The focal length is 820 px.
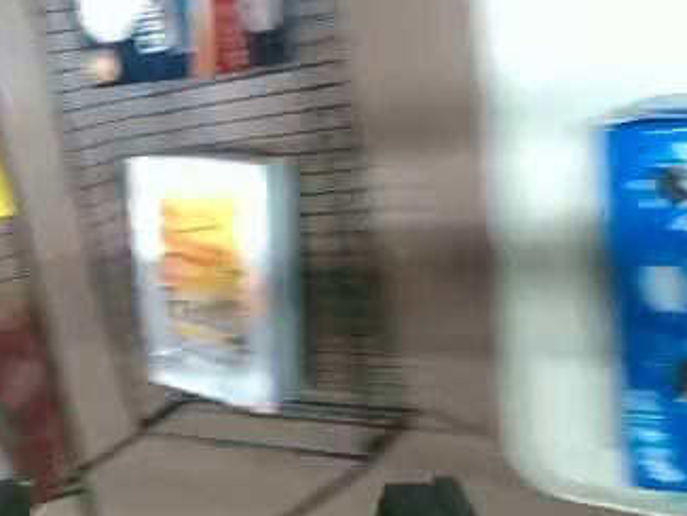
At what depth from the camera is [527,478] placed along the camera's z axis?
496 millimetres

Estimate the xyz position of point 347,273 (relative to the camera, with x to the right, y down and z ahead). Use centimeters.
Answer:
(0.1, 1.0, 51.4)

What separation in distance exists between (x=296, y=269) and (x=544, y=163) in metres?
0.163

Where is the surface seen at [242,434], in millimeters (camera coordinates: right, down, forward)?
(-75, 129, 599)

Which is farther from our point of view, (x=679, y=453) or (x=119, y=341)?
(x=119, y=341)

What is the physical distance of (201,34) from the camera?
44.3cm

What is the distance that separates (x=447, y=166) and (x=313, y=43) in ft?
0.348

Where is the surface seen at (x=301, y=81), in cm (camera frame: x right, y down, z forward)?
(-2.6, -10.6, 48.9)

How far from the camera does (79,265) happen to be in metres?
0.634

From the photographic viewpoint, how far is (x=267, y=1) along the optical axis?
1.405ft

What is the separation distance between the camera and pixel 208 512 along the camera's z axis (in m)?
0.644

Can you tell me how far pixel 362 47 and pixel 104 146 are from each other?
224mm

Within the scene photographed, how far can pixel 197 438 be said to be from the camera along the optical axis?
2.047ft

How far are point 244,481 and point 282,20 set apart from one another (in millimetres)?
345

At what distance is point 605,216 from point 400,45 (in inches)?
5.63

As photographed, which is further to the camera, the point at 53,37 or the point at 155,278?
the point at 53,37

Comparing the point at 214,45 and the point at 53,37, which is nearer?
the point at 214,45

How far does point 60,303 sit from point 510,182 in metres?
0.395

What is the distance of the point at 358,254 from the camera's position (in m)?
0.507

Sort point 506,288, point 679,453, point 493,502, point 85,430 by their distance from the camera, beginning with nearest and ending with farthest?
point 679,453 < point 506,288 < point 493,502 < point 85,430

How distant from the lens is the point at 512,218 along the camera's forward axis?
452 mm

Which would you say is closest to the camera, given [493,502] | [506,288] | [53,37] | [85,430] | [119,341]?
[506,288]

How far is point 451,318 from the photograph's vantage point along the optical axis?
0.489 meters
